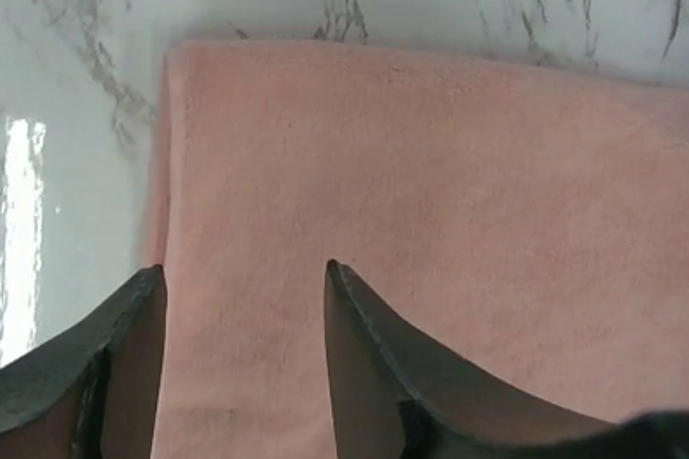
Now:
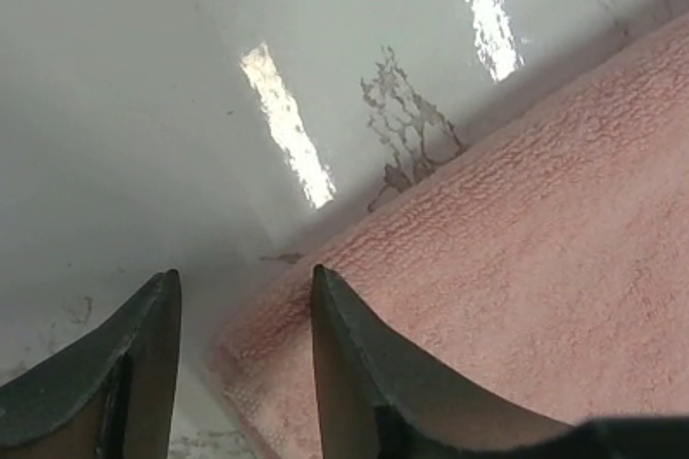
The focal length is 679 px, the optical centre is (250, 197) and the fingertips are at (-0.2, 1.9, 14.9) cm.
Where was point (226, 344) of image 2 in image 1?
[170, 60]
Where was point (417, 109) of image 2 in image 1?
[352, 10]
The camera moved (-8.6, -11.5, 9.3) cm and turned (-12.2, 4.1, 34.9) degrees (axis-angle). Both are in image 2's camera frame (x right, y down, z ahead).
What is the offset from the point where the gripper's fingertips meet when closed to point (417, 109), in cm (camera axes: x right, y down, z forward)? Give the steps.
In image 1: (352, 10)
Lens distortion: small
Without the rotation = (352, 10) rotated by (12.2, -4.1, -34.9) degrees = (131, -162)
Parallax in x = 131 − 417 = -286 px
Pixels from centre = 131 − 250 = -119 px
Depth = (focal length × move right − pixels from centre × move ahead) / parallax = (679 × (-8.6) − (-119) × 9.3) / (-286) = (-5839.4 − (-1106.7)) / (-286) = -4732.7 / (-286) = 16.5 cm
Right of the camera = (x − centre x) × depth / focal length = (417 − 250) × 16.5 / 679 = 4.1 cm
Down from the camera = (y − centre y) × depth / focal length = (109 − 197) × 16.5 / 679 = -2.1 cm
Offset = (right, down, depth) − fingertips = (4.1, -2.1, 16.5) − (-0.2, 1.9, 14.9) = (4.3, -4.0, 1.6) cm
If I closed now, would that point be between the fingertips? no
